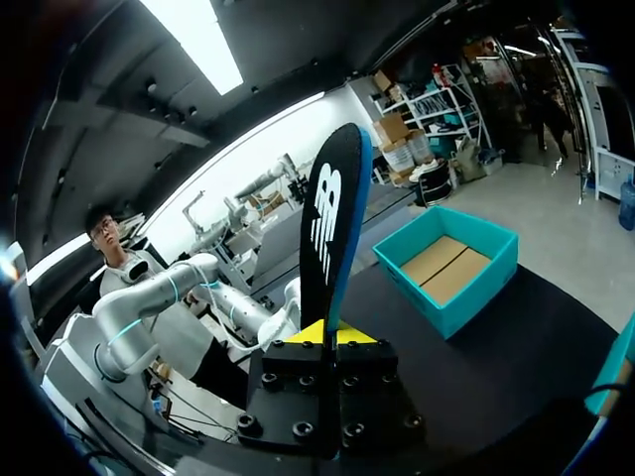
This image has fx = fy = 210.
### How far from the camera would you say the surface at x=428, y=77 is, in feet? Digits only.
7

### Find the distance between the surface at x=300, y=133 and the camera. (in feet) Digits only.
13

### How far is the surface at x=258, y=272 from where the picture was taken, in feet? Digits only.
5

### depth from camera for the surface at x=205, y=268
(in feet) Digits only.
2

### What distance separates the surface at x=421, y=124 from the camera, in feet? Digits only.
11

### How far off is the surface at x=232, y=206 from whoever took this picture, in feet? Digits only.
4

